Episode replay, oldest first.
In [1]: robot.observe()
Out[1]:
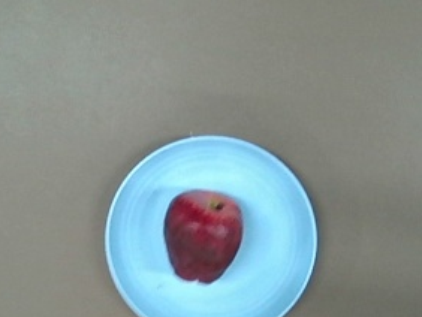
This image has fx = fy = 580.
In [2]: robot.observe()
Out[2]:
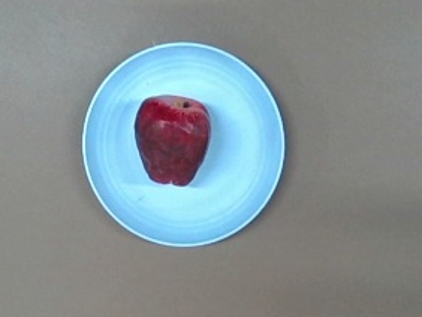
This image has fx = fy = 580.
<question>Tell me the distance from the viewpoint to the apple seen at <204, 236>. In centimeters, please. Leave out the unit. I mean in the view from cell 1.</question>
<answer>48.9</answer>
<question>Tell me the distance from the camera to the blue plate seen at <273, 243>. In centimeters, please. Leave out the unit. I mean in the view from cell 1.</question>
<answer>56.5</answer>
